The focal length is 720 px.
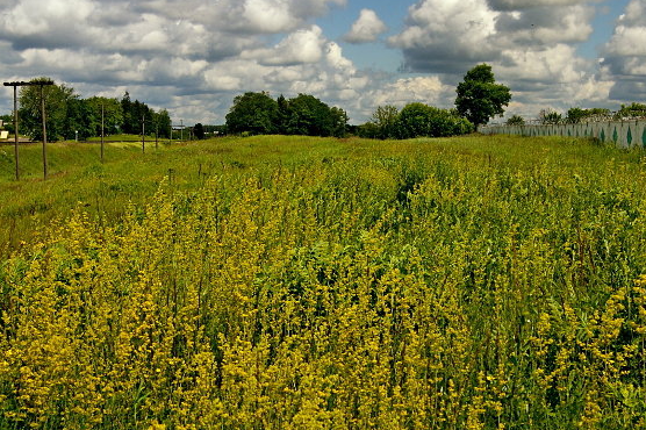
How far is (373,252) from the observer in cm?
611

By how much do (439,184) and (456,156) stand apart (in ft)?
32.1

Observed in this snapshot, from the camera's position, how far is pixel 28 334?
4.37 m

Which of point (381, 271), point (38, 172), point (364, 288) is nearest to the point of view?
point (364, 288)

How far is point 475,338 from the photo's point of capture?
184 inches

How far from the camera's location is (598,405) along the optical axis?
3.73 metres

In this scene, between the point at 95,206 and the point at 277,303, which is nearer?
the point at 277,303

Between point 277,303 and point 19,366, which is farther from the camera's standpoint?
point 277,303

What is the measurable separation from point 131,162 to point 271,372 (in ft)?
81.1

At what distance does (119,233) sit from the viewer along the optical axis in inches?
321

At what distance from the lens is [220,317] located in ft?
17.5

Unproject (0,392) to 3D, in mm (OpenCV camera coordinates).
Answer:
(-1835, 1010, 4131)

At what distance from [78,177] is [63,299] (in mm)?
21813

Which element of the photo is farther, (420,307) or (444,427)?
(420,307)

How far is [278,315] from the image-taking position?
510cm

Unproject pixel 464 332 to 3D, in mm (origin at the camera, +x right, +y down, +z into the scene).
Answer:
(870, 727, 4455)

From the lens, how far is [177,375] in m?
4.00

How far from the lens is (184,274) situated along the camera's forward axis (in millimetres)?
6011

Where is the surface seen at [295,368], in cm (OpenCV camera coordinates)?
(-14, 78, 365)

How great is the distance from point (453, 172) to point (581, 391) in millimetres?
9358

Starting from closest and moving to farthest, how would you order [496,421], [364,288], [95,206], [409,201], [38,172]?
1. [496,421]
2. [364,288]
3. [409,201]
4. [95,206]
5. [38,172]

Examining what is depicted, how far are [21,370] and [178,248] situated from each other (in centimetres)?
243

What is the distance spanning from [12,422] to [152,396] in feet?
2.74
